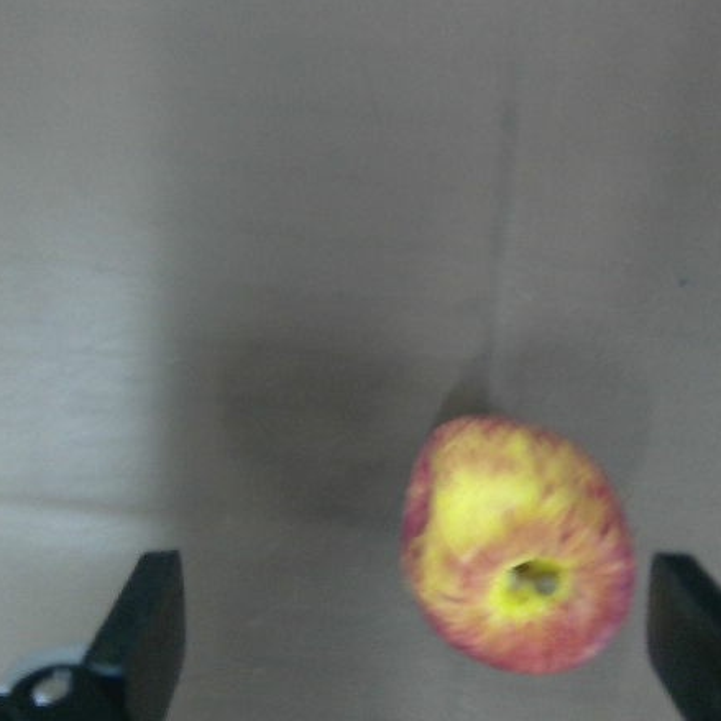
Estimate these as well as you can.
* **the apple at (516, 541) measured width:** 6.8 cm.
